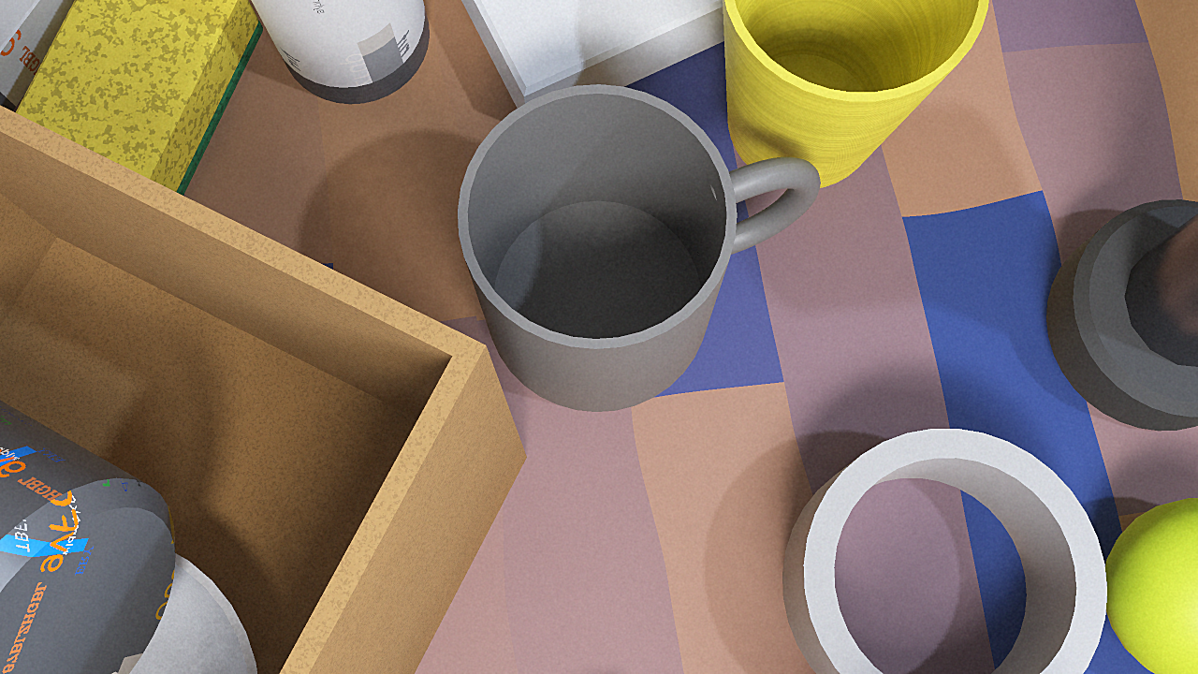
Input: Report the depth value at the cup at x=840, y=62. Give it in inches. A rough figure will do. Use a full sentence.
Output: The range from the camera to the cup at x=840, y=62 is 19 in.
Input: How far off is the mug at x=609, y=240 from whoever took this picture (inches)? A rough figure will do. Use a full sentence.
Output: Along the camera's viewing axis, the mug at x=609, y=240 is 19 in out.
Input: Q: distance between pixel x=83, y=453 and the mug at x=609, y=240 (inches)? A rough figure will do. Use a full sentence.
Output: The distance separating pixel x=83, y=453 and the mug at x=609, y=240 is roughly 8 in.
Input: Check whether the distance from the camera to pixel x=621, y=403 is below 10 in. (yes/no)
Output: No.
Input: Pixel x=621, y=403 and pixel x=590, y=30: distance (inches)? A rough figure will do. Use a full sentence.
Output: A string stretched from pixel x=621, y=403 to pixel x=590, y=30 would measure 5 in.
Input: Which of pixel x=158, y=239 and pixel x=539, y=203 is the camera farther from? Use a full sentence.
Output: Seen from the camera, of pixel x=158, y=239 and pixel x=539, y=203 the further one is pixel x=539, y=203.
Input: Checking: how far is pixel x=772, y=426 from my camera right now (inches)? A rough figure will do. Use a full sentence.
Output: Pixel x=772, y=426 sits 18 in from the camera.
